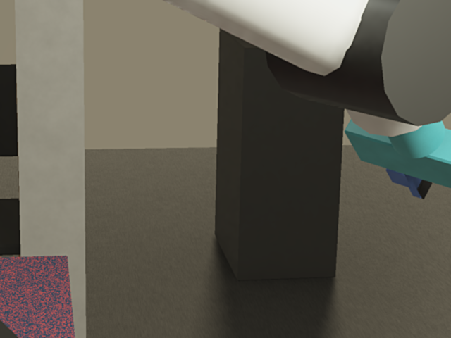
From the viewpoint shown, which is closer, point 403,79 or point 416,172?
point 403,79

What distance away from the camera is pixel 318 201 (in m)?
3.890

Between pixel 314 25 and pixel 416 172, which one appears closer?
pixel 314 25

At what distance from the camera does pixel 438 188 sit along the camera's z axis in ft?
16.871

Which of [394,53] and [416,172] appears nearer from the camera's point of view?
[394,53]

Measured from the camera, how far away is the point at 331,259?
3954 mm

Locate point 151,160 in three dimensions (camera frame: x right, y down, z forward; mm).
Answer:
(-365, -40, 5497)

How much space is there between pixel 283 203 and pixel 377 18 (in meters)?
3.122

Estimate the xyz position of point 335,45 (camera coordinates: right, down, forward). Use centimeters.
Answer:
(7.5, -8.5, 77.1)

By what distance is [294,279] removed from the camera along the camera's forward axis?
3.943 meters

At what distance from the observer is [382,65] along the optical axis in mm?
755

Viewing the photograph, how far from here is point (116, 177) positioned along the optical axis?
5.182m

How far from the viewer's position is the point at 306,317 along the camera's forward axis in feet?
11.863

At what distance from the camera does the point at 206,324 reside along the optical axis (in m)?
3.540

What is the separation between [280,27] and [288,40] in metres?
0.014

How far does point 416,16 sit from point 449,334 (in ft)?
9.404

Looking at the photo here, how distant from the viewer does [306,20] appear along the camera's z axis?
2.459 ft

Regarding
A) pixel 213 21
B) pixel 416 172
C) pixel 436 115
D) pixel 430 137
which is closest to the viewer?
pixel 213 21

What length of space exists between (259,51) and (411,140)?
283.7 centimetres

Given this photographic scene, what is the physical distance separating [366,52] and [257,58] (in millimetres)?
2973

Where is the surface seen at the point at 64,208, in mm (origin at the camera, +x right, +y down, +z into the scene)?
(-398, 98, 2769)

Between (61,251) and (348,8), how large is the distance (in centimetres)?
211.8

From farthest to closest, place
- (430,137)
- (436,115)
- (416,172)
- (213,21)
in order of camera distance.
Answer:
1. (416,172)
2. (430,137)
3. (436,115)
4. (213,21)
